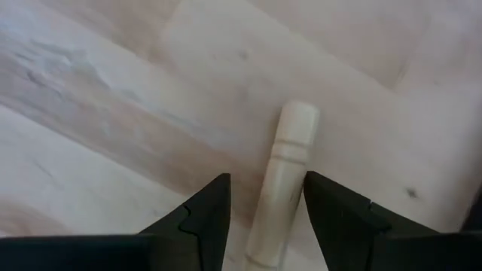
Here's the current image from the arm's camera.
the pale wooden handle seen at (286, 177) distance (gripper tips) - 1.3 centimetres.
